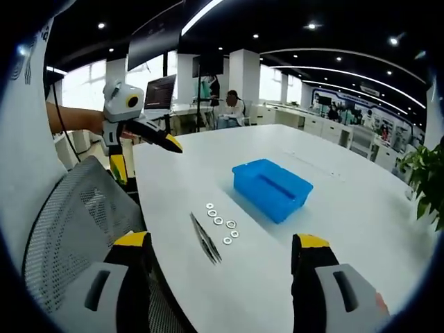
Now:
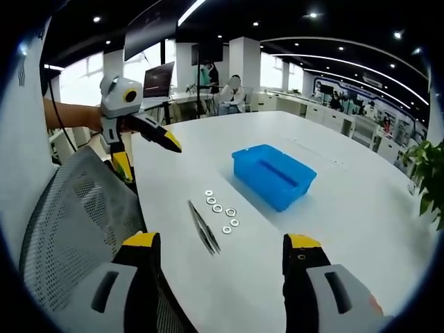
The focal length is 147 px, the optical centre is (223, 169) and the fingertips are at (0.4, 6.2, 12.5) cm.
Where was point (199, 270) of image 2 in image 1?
[201, 278]
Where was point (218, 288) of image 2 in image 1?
[219, 296]
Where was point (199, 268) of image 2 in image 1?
[201, 276]
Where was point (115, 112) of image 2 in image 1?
[117, 116]
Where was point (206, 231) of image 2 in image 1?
[208, 242]
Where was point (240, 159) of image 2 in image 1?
[240, 173]
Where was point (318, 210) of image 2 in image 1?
[316, 220]
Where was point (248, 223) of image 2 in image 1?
[247, 235]
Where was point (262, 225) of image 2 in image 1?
[261, 237]
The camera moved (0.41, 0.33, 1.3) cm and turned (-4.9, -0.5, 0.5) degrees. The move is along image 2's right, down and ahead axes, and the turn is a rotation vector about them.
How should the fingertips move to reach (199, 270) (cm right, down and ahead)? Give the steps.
Match in image 1: (201, 278)
Lens distortion: too large to triangulate
Depth ≈ 16.3 cm
Right of the camera ≈ -3.2 cm
Down from the camera ≈ 13.7 cm
Offset = (right, down, depth) - fingertips = (-3.2, 13.7, 16.3) - (0.4, 6.2, 12.5) = (-3.6, 7.5, 3.8) cm
Would closing now pinch that exact spot? no
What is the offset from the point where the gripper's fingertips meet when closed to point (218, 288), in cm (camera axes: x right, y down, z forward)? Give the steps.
Match in image 1: (219, 296)
Lens distortion: too large to triangulate
Depth ≈ 14.1 cm
Right of the camera ≈ -0.7 cm
Down from the camera ≈ 15.3 cm
Offset = (right, down, depth) - fingertips = (-0.7, 15.3, 14.1) - (0.4, 6.2, 12.5) = (-1.1, 9.1, 1.6) cm
Would closing now pinch that exact spot? no
